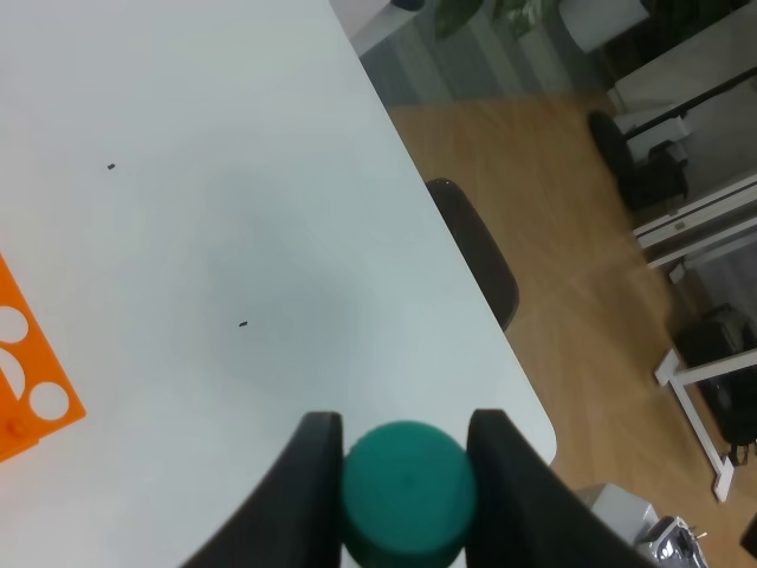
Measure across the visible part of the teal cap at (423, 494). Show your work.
Real size ≈ 1.9 cm
Edge pixels: (342, 494), (476, 494)
Size in the image = 476 - 342 = 134 px
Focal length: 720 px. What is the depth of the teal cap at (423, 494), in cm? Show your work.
Distance from the camera = focal length × real size / size in the image = 720 × 1.9 / 134 = 10.2 cm
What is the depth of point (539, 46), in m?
3.56
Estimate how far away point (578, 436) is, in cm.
242.6
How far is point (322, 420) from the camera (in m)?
0.12
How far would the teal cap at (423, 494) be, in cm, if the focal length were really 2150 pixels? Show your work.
Distance from the camera = focal length × real size / size in the image = 2150 × 1.9 / 134 = 30.5 cm
